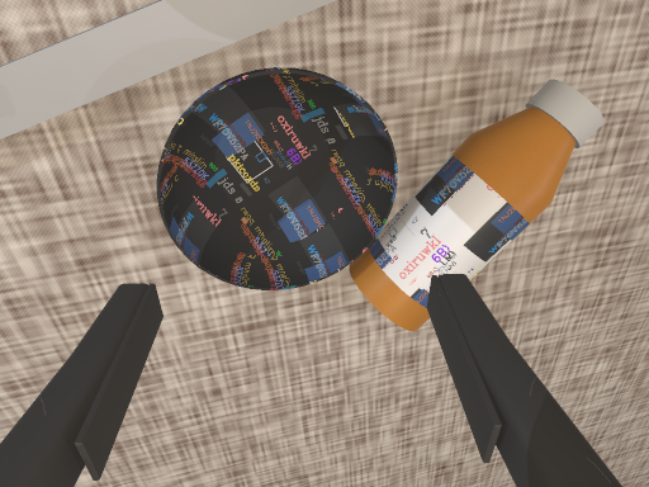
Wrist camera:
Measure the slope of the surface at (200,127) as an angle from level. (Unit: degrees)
About 45°
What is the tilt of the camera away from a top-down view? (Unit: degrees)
About 36°
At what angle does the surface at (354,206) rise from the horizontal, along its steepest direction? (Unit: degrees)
About 52°
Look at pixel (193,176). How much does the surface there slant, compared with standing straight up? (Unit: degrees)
About 48°
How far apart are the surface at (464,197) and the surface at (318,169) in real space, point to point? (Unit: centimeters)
About 6.7 cm
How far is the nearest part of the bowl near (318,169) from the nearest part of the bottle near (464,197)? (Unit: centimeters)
About 1.2 cm
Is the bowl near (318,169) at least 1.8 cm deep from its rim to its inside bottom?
Yes
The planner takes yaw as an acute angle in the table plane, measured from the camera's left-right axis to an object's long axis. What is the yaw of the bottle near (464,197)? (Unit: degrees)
About 49°
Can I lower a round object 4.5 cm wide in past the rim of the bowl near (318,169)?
Yes
